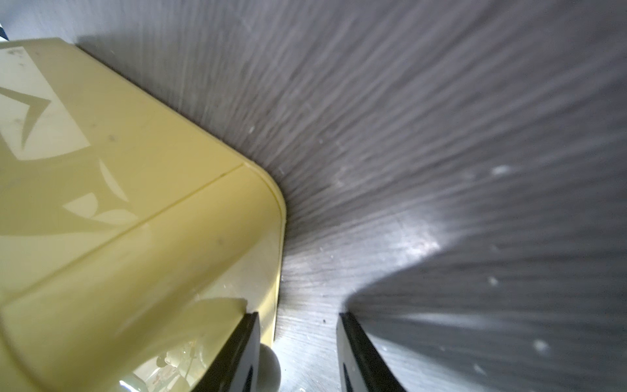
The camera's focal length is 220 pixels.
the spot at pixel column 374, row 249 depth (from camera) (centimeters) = 6.3
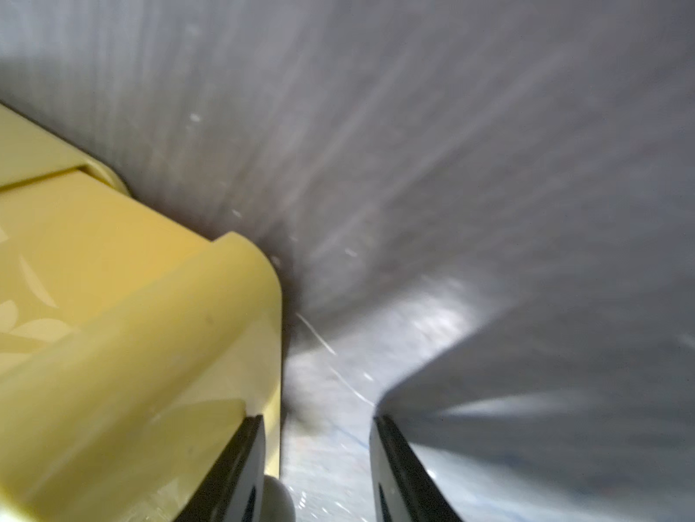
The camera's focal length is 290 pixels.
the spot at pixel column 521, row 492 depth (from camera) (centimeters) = 7.9
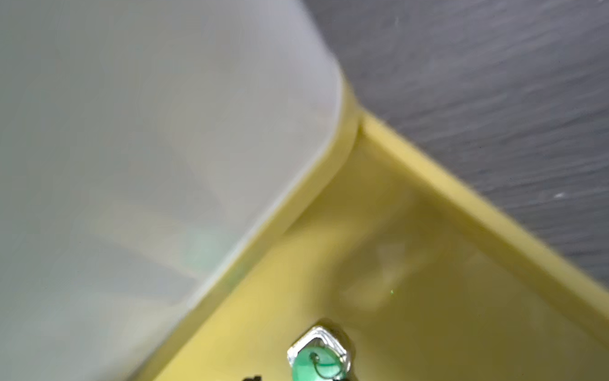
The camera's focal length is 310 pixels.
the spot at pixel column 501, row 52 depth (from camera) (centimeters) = 11.3
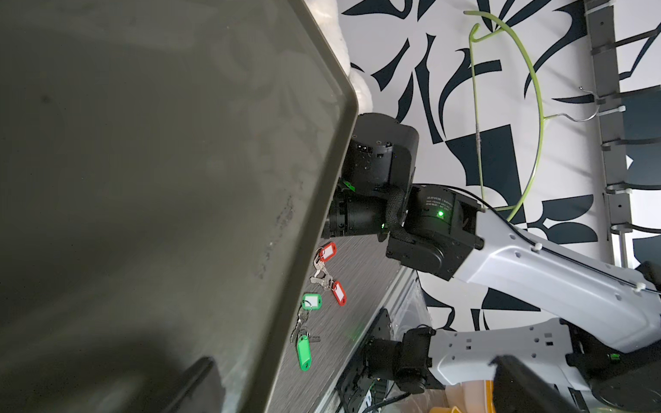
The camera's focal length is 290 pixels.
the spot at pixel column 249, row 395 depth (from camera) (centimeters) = 11.8
